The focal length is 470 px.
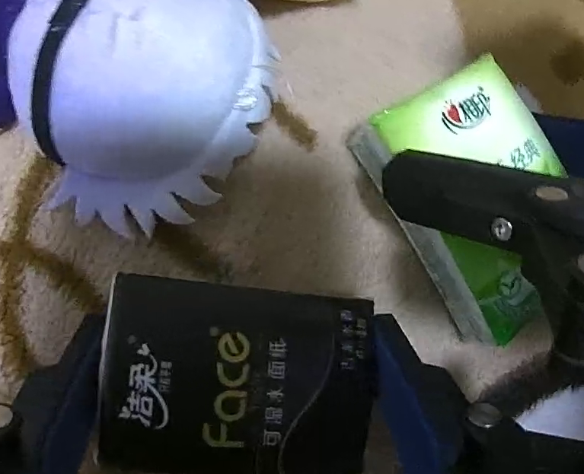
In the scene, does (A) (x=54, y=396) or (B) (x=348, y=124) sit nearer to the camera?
(A) (x=54, y=396)

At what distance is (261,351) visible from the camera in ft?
0.341

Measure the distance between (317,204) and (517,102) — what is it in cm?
7.0

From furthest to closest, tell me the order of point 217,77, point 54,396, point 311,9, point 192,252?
point 311,9, point 192,252, point 217,77, point 54,396

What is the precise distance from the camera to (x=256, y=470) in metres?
0.098

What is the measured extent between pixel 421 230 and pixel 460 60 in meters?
0.080

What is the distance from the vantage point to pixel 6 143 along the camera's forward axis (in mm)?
120

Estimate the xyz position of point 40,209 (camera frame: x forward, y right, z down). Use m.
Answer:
(0.119, -0.070, -0.007)

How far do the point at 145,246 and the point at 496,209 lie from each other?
8.9 centimetres

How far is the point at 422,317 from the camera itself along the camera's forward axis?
137 mm

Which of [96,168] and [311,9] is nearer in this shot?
[96,168]

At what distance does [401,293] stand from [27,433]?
4.15 inches

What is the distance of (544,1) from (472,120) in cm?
12.8

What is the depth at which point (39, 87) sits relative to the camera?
0.092 m

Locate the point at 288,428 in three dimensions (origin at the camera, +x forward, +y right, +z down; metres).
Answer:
(0.101, 0.000, 0.044)

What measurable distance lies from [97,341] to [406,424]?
0.069 m

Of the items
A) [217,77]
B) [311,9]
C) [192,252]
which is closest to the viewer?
[217,77]

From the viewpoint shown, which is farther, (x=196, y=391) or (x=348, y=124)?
(x=348, y=124)

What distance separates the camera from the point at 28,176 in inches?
4.73

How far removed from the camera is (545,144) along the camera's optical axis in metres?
0.129

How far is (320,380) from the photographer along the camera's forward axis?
4.17 inches

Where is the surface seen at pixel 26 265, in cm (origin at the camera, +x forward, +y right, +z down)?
(11.4, -7.2, 0.9)

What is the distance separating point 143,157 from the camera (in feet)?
0.342
